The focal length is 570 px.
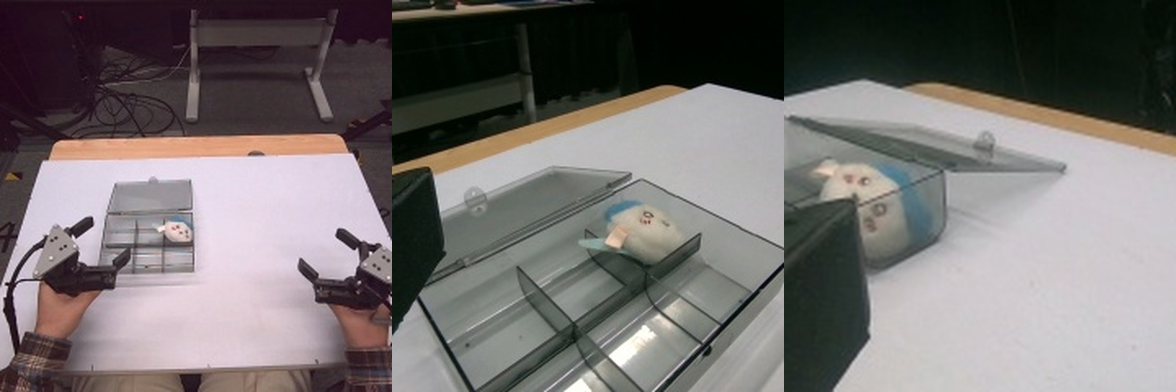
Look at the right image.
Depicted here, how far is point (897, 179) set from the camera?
37.4cm

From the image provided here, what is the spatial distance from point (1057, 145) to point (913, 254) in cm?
20.5

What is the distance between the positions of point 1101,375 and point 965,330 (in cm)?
7.0

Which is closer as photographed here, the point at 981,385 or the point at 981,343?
the point at 981,385

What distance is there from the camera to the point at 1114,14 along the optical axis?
150.1cm

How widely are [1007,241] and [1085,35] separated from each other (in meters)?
1.32

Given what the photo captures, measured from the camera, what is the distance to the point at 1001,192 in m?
0.42

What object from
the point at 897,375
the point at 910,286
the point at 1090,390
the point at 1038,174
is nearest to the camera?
the point at 1090,390

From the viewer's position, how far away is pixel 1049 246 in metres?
0.34

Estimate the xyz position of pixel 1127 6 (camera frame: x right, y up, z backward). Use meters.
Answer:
(0.400, 0.515, -1.483)

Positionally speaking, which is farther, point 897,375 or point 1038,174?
point 1038,174

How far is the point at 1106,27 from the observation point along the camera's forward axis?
4.996 ft

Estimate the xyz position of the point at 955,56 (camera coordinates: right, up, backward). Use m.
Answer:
(-0.053, 0.324, -1.333)

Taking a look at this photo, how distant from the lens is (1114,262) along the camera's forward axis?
12.64 inches

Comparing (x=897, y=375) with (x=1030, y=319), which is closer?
(x=897, y=375)

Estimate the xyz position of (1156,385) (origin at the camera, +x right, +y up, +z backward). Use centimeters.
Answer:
(7.5, -8.0, -23.2)

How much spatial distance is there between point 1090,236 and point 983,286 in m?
0.08

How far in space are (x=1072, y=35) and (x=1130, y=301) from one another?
1391 mm

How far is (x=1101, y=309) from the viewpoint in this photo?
0.28m

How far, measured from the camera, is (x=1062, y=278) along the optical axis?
1.021ft

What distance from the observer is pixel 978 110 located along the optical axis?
60.6 centimetres

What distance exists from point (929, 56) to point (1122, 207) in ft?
3.18

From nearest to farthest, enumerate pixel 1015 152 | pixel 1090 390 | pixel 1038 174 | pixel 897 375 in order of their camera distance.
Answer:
pixel 1090 390
pixel 897 375
pixel 1038 174
pixel 1015 152
